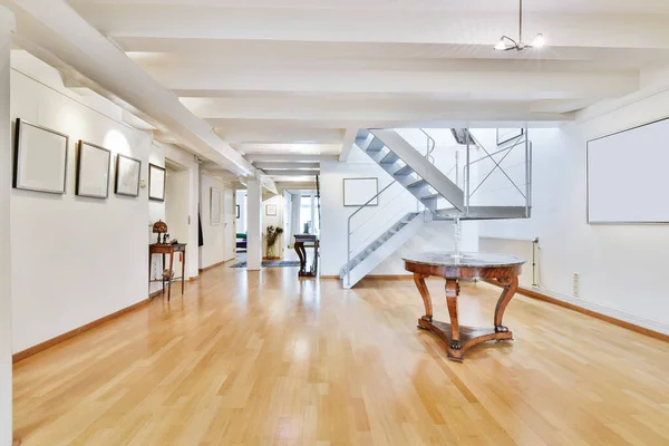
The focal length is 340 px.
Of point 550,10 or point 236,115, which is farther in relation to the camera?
point 236,115

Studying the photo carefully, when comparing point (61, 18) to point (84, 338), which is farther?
point (84, 338)

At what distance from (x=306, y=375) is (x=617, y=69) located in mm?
3920

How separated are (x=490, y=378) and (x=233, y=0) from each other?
2965 millimetres

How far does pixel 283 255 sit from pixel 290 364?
29.0ft

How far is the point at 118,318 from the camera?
374cm

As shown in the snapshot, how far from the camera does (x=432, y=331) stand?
322cm

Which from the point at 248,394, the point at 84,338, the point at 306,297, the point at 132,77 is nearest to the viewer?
the point at 248,394

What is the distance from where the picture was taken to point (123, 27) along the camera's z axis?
2322 millimetres

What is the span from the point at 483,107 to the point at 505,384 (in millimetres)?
3096

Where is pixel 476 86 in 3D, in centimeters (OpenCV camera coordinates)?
(135, -130, 324)

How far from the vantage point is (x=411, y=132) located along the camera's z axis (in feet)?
21.7

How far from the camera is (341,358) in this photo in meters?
2.62

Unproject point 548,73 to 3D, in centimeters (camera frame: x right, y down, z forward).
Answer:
(209, -147, 333)

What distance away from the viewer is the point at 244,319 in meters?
3.70

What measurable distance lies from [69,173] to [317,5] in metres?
2.65

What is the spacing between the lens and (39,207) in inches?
108

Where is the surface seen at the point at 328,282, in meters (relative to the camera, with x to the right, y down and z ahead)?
(-0.11, 1.08, 6.16)

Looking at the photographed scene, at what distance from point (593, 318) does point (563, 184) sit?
166 centimetres

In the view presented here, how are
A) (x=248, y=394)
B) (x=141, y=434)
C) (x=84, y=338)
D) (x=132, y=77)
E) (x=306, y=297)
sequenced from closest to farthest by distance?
(x=141, y=434) < (x=248, y=394) < (x=132, y=77) < (x=84, y=338) < (x=306, y=297)

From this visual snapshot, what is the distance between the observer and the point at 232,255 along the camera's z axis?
10102 mm

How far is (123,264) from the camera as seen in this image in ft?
12.9
